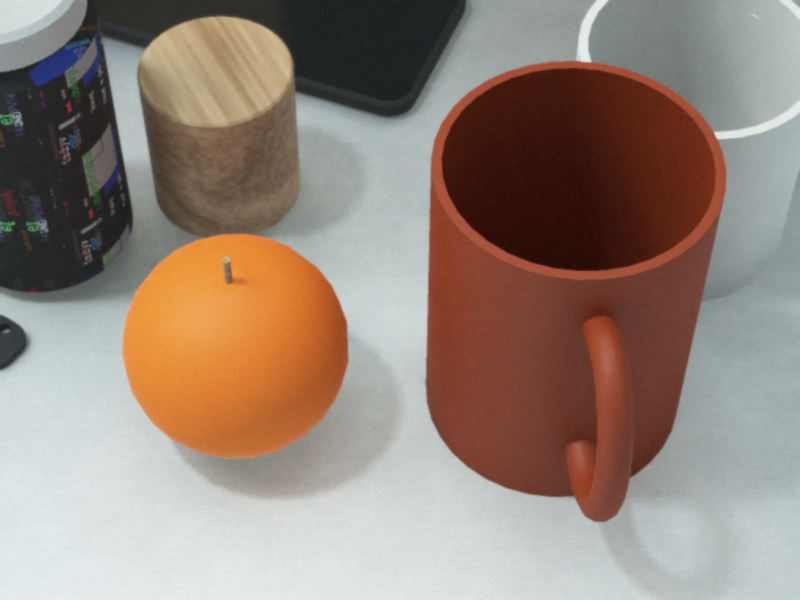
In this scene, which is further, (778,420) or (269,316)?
(778,420)

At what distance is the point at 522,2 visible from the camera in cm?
71.0

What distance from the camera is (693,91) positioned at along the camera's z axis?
64.1cm

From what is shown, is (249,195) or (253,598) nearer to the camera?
(253,598)

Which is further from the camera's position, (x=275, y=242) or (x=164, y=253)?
(x=164, y=253)

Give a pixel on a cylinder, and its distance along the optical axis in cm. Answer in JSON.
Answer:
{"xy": [221, 126], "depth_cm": 58.8}

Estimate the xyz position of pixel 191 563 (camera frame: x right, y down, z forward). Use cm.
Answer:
(-6.5, 8.2, 55.4)

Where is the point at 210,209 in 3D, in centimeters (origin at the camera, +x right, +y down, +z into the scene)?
(-6.6, -3.1, 62.1)

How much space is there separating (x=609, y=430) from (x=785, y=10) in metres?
0.182

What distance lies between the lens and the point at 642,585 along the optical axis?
21.62 inches

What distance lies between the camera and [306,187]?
650mm

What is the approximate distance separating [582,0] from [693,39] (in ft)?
0.321

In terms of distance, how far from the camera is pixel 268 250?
0.551 metres

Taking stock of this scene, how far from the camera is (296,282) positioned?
1.787 feet

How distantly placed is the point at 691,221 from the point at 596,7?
0.295ft

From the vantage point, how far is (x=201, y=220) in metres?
0.626

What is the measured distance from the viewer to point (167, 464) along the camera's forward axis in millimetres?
576

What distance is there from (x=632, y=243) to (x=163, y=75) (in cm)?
16.7
